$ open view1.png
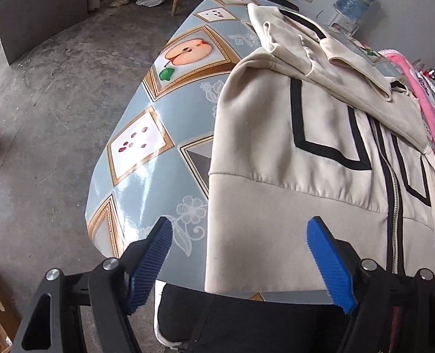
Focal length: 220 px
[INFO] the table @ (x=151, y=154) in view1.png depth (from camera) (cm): 19.1
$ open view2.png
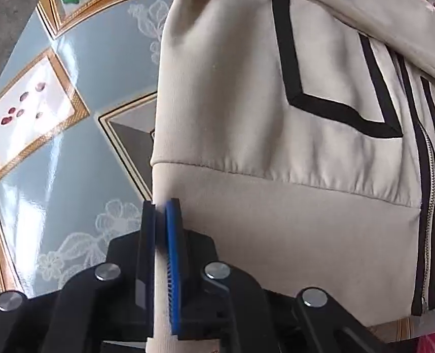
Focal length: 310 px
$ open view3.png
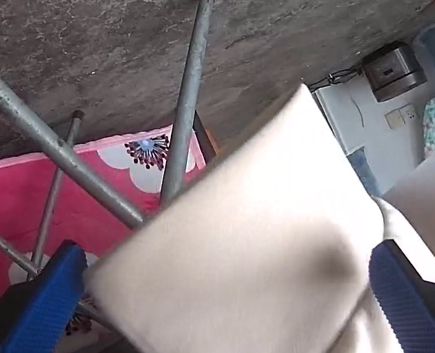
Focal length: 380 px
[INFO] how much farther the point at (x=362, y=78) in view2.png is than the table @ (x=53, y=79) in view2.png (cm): 8.6
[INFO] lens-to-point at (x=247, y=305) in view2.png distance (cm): 7.6
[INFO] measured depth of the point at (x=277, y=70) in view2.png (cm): 20.3
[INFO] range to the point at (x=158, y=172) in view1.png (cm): 18.2
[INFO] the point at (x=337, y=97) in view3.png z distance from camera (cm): 198.2
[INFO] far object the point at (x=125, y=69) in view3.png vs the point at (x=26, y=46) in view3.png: point at (x=125, y=69) in view3.png
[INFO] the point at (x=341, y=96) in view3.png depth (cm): 196.8
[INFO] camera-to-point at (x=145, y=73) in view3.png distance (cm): 69.8
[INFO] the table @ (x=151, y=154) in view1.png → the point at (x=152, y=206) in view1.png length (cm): 4.9
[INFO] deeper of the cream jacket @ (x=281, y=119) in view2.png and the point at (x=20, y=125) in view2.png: cream jacket @ (x=281, y=119) in view2.png
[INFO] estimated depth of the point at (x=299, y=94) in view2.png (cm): 20.2
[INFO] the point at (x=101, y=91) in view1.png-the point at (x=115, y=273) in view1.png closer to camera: point at (x=115, y=273) in view1.png
